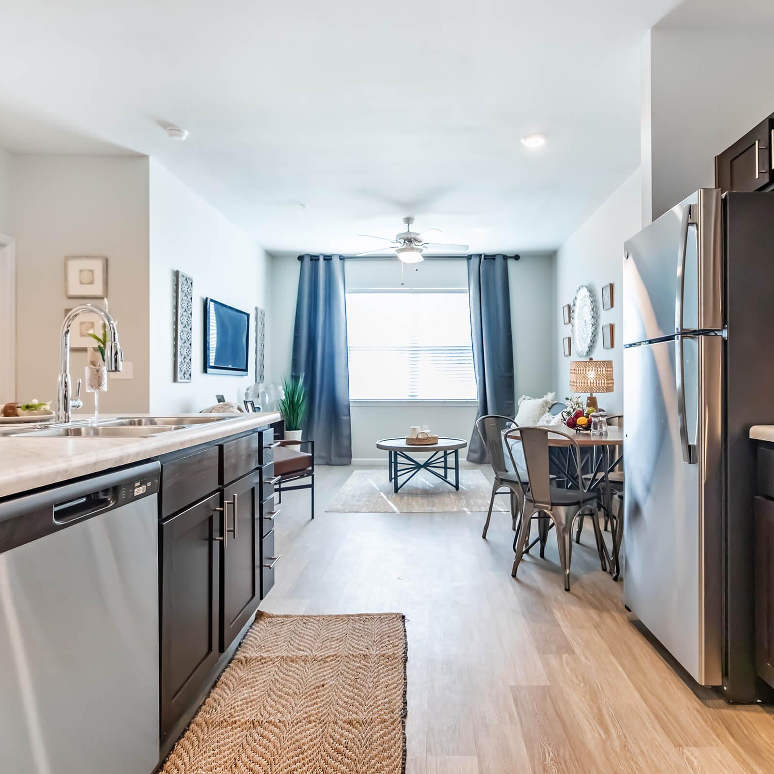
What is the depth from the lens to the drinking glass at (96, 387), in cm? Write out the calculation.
Edge pixels: (95, 365), (95, 419)
Physical size across the line of sight ≈ 20.5 cm
Size in the image = 419 − 365 = 54 px
Focal length ≈ 570 px
Depth = focal length × physical size / size in the image = 570 × 20.5 / 54 = 216.4 cm
